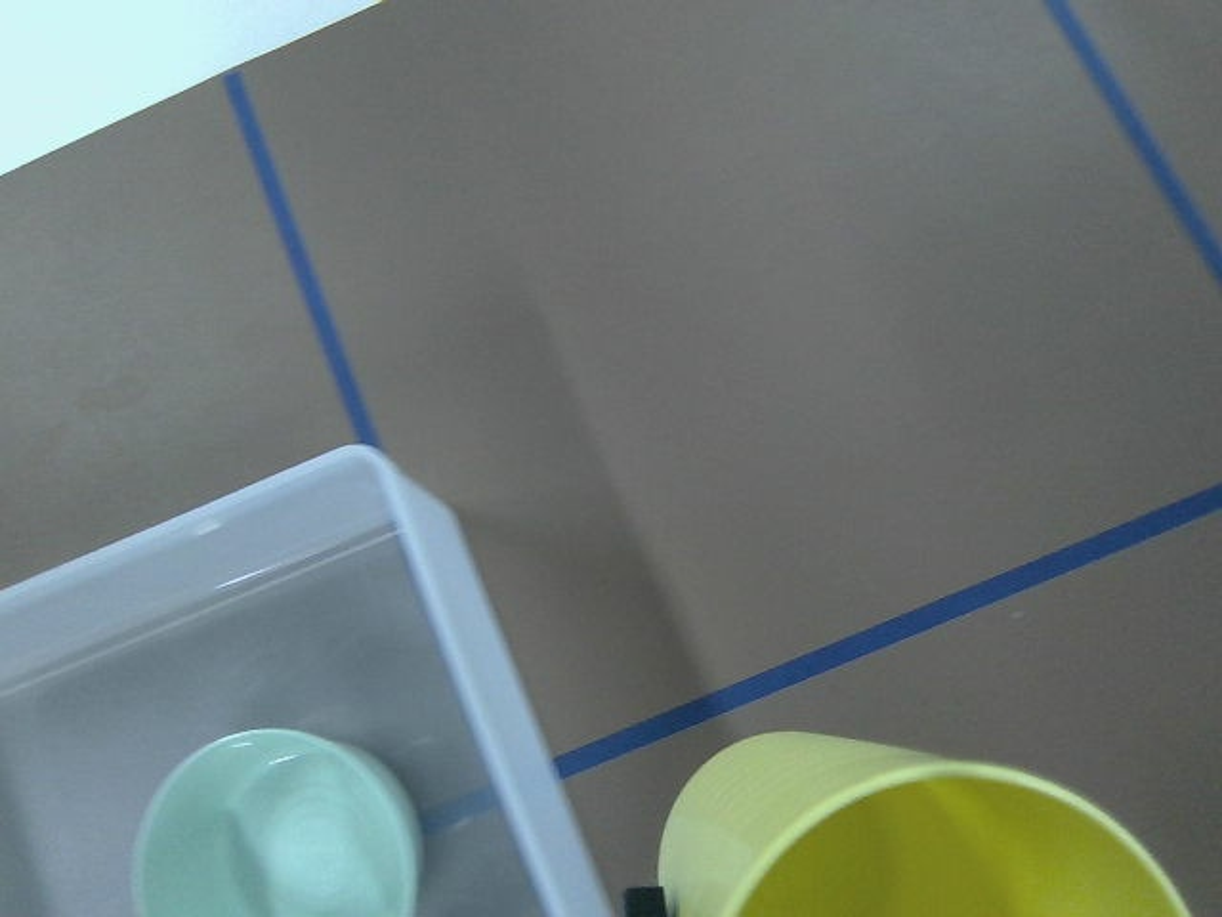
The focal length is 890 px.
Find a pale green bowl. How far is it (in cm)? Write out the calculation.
Location: (277, 841)
Endpoints: (142, 822), (417, 822)
Size in the image = 417 - 142 = 275 px
Real size ≈ 11.8 cm
Distance from the camera = focal length · real size / size in the image = 890 · 11.8 / 275 = 38.2 cm
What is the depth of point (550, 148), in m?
0.444
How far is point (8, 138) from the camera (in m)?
0.480
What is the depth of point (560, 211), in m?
0.438
